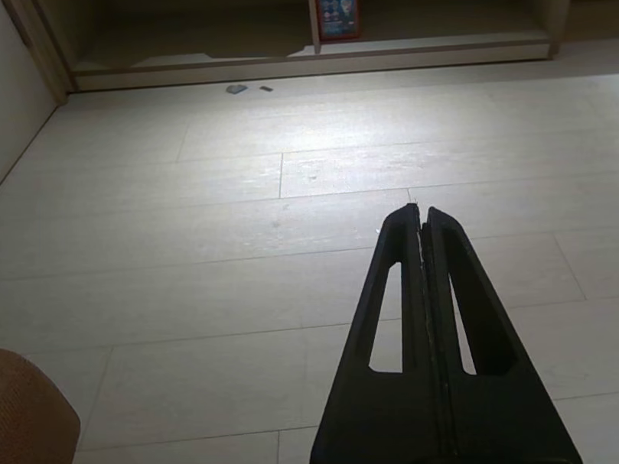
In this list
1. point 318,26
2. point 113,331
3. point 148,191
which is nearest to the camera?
point 113,331

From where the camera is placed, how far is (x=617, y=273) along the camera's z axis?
91.8 cm

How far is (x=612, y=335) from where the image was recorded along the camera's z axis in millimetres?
818

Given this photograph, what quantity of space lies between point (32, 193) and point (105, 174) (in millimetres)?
177

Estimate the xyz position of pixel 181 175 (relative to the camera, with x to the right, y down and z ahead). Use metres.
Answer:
(-0.319, -0.144, 1.323)

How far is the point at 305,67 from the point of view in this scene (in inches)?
64.33

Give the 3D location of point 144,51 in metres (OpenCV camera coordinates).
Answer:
(-0.539, -0.598, 1.743)

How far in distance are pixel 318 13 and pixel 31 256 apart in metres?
1.08

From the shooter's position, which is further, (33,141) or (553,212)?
(33,141)

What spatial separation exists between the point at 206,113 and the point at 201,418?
97.4cm

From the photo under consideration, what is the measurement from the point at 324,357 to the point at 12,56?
4.078 feet

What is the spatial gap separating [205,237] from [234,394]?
0.40 metres

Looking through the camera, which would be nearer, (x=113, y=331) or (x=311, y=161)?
(x=113, y=331)

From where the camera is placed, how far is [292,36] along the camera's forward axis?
1725mm

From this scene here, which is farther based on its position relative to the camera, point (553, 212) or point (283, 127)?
point (283, 127)

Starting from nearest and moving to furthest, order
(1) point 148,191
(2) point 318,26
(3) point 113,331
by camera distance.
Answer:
(3) point 113,331 → (1) point 148,191 → (2) point 318,26

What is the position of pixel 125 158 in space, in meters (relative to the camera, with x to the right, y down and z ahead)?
(-0.484, -0.195, 1.403)

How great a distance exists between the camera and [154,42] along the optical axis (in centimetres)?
178.6

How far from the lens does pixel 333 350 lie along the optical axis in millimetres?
881

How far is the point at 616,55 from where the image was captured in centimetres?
156.2

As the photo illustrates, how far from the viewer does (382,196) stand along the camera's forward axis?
1175 mm

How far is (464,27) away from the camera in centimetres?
167.1

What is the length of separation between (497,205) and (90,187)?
3.294 ft
